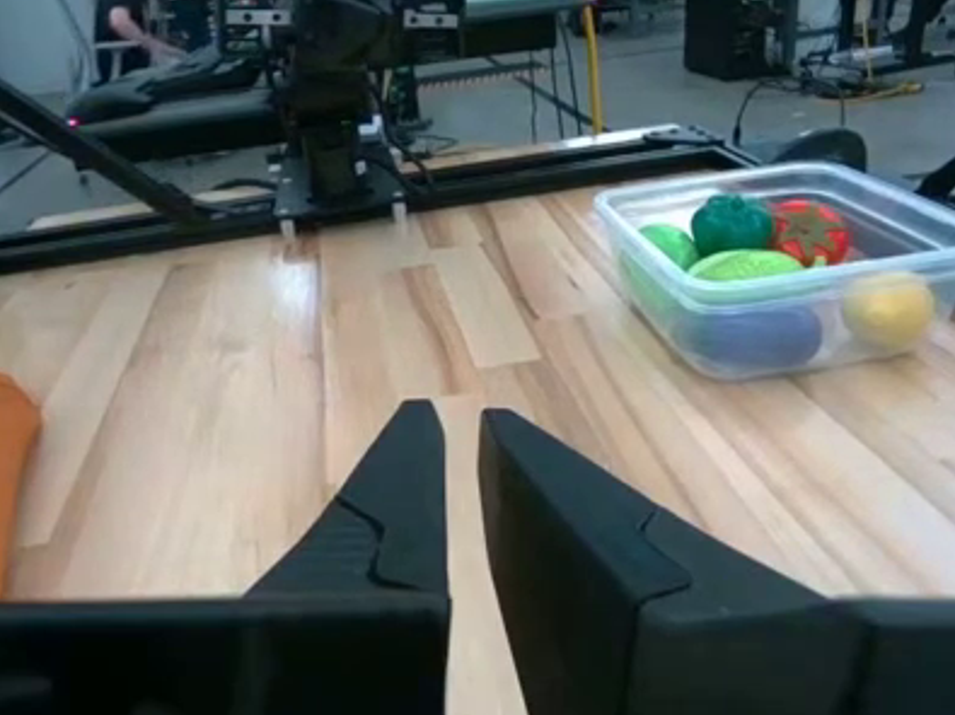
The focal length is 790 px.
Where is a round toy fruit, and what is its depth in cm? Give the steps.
Position in the image: (811, 237)
Edge pixels: (774, 231), (847, 231)
Size in pixels = 847 − 774 = 73 px
Real size ≈ 4.5 cm
Depth = focal length × real size ÷ size in pixels = 790 × 4.5 ÷ 73 = 48.7 cm
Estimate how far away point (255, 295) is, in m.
0.630
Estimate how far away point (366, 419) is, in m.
0.448
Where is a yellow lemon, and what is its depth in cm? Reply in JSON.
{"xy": [888, 303], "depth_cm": 39.8}
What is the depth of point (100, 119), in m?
1.072
